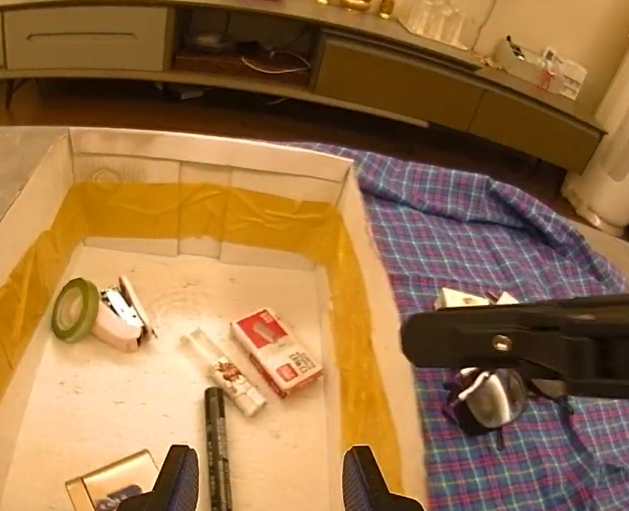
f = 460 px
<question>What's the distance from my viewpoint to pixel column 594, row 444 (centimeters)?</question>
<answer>Looks like 35.5 cm.</answer>
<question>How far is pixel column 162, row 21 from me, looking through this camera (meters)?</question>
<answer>I'd say 1.283 m.</answer>
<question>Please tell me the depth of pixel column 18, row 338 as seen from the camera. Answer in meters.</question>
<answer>Estimated at 0.249 m.</answer>
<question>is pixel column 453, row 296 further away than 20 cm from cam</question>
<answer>yep</answer>
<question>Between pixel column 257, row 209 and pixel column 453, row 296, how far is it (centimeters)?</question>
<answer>roughly 19.2 cm</answer>
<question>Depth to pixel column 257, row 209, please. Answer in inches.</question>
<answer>Depth: 14.4 in.</answer>
